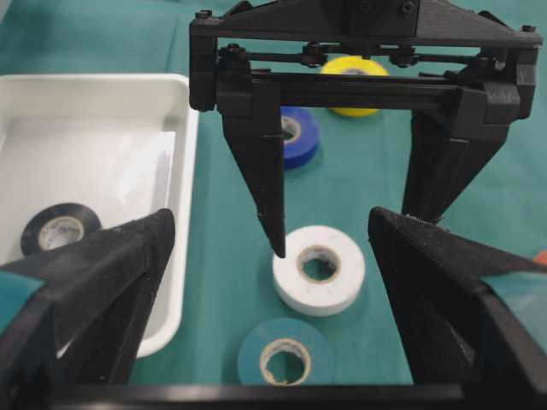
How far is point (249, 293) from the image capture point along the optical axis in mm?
461

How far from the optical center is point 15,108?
1.832 feet

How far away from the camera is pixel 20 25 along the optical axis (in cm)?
65.6

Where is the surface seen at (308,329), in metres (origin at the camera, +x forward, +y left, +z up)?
(0.423, -0.034, -0.100)

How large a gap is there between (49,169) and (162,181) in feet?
0.370

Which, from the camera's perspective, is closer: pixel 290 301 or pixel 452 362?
pixel 452 362

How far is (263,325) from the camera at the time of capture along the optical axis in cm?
42.4

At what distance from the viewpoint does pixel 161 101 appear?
1.843 feet

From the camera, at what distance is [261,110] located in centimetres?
22.1

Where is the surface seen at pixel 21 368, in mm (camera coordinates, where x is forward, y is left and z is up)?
(89, 40, -27)

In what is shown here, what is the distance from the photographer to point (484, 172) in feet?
1.763

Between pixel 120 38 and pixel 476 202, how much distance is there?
440 mm

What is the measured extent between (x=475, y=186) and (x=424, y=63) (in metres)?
0.176

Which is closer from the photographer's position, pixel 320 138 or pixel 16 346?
pixel 16 346

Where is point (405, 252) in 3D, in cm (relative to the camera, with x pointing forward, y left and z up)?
(13.0, -3.3, -1.2)

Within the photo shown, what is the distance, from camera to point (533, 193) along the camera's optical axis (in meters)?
0.523

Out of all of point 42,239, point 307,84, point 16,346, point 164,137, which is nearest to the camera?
point 16,346

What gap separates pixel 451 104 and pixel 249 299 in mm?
274

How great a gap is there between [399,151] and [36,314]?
49.7 cm

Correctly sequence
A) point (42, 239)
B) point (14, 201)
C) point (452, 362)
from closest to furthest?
point (452, 362) < point (42, 239) < point (14, 201)

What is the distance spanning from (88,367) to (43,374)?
3.5 cm

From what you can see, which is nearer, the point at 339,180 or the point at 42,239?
the point at 42,239

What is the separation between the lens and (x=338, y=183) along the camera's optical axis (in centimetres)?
52.8
